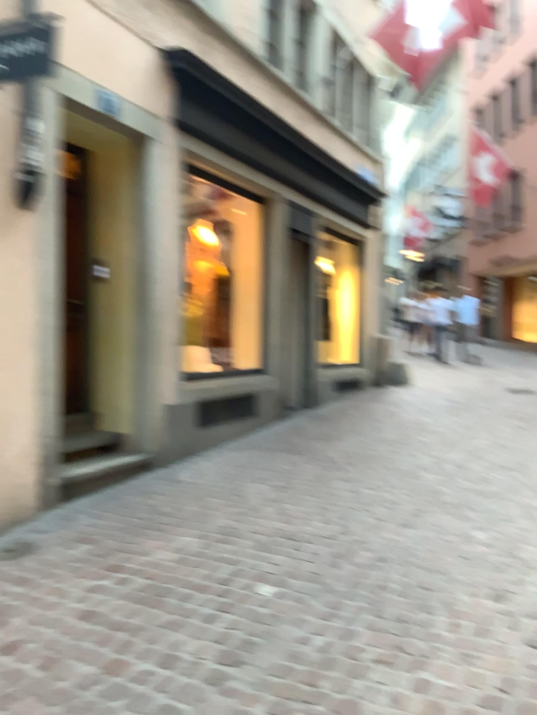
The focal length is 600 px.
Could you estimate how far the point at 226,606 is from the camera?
257 centimetres

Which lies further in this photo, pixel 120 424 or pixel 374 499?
pixel 120 424

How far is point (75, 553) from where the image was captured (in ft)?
10.4

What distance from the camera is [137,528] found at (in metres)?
3.51

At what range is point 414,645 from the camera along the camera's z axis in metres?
2.22

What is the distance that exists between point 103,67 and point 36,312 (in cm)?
200

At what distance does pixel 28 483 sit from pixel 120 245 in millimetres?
2016

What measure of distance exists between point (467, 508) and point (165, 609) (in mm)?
1986

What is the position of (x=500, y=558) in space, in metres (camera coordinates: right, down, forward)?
(1.14, 1.02, 2.94)

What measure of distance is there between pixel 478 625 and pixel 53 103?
13.2ft

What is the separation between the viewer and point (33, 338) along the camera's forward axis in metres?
3.94

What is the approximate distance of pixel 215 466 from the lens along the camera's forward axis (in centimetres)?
482

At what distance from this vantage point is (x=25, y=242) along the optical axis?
3850 millimetres

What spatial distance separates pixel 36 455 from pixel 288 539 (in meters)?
1.81

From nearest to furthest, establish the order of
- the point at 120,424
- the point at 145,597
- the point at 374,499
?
the point at 145,597, the point at 374,499, the point at 120,424

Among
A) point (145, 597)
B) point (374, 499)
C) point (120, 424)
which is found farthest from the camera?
point (120, 424)

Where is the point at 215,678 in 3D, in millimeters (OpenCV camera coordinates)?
(-180, 1142, 2082)

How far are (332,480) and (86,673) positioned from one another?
2472mm

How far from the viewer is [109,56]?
461cm

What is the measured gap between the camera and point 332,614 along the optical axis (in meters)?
2.47

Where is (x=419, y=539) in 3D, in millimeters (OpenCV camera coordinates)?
(812, 1012, 3207)

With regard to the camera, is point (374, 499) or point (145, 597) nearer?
point (145, 597)
